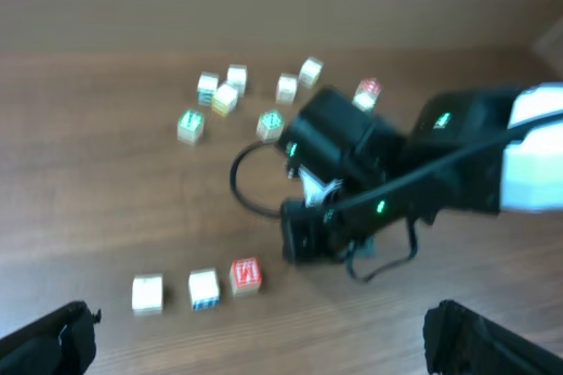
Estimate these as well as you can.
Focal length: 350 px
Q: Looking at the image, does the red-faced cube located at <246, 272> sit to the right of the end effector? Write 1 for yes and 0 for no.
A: 0
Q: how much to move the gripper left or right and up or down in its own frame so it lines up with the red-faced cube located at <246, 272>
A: Left by 0.022m, then down by 0.189m
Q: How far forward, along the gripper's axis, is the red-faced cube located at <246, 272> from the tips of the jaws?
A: Approx. 0.259m
